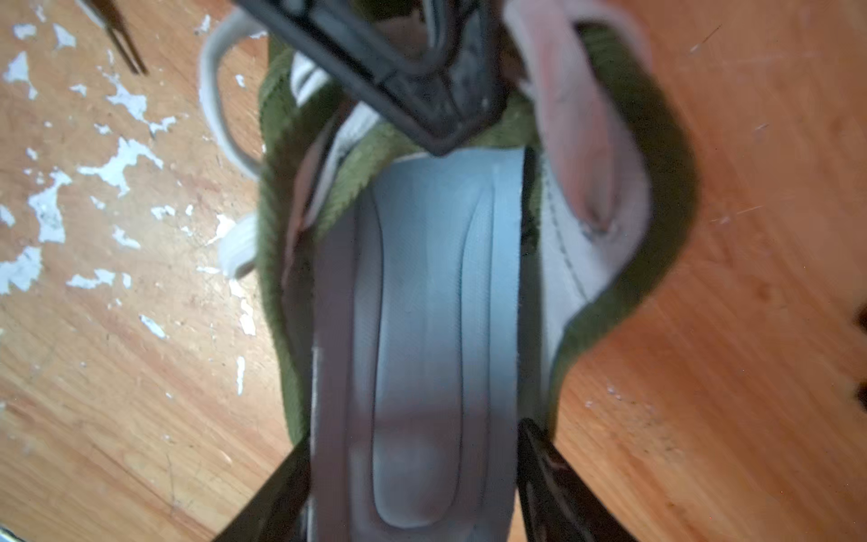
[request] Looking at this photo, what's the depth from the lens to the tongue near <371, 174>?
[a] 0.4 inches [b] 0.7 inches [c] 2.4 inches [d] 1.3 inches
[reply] [c]
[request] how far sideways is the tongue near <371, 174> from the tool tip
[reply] left: 0.4 inches
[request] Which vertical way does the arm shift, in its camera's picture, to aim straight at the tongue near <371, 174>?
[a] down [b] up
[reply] [b]
